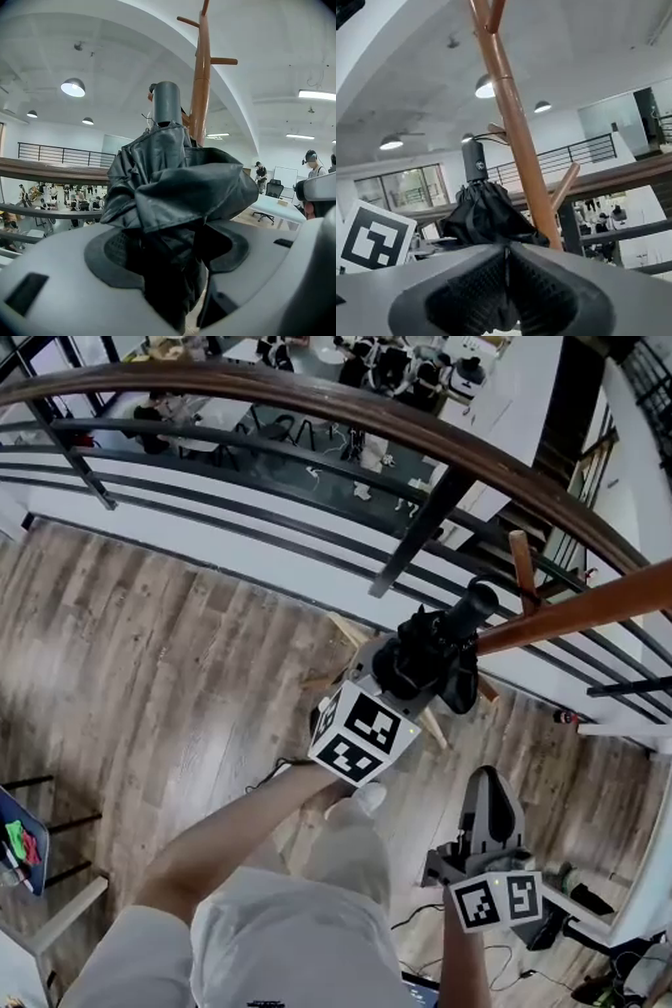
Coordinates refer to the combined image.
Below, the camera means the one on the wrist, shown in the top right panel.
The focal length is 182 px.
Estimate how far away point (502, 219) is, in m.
0.23
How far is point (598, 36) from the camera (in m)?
3.80
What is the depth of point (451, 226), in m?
0.23
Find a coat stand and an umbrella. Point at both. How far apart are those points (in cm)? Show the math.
Coat stand: pixel (500, 77), depth ≈ 24.7 cm
Umbrella: pixel (481, 208), depth ≈ 23.1 cm
Difference in the image plane ≈ 18.0 cm
Depth difference = 24.7 - 23.1 = 1.6 cm
Total distance = sqrt(difference in the image plane^2 + depth difference^2) = sqrt(18.0^2 + 1.6^2) = 18.1 cm
